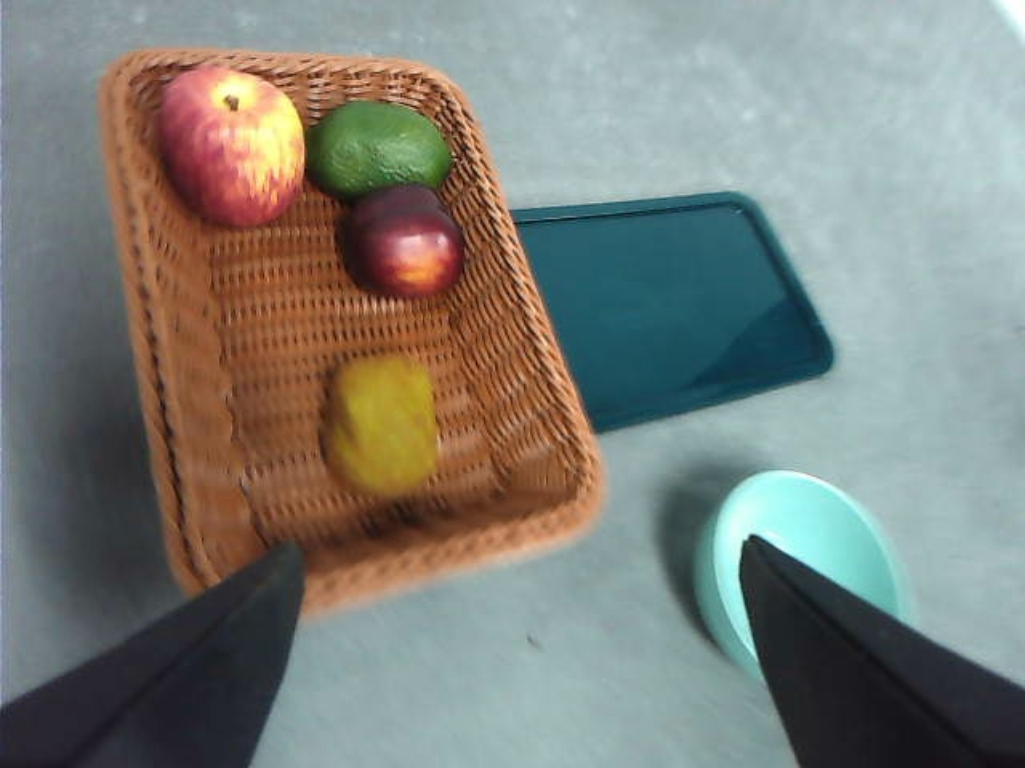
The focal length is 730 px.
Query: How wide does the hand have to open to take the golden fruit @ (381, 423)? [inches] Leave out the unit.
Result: 2
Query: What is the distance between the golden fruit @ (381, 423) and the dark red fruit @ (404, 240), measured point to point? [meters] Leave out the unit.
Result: 0.10
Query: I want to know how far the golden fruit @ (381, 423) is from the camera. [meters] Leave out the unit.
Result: 0.34
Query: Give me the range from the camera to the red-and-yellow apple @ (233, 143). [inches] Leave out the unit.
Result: 14
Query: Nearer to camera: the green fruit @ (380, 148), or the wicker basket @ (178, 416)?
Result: wicker basket
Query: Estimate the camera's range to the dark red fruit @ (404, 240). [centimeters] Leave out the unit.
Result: 38
